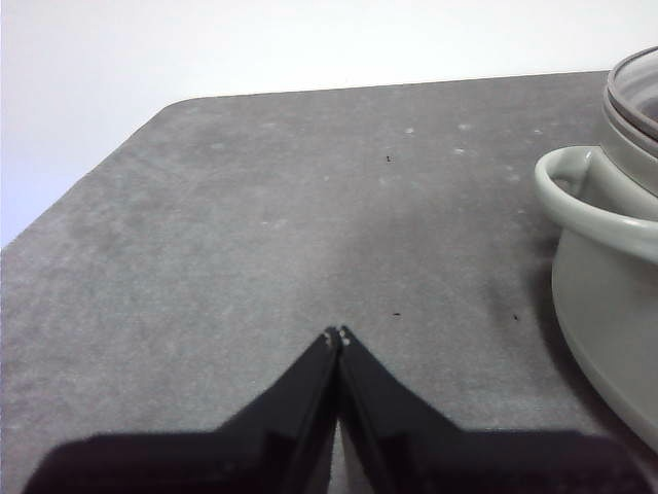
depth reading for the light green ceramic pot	8 inches.
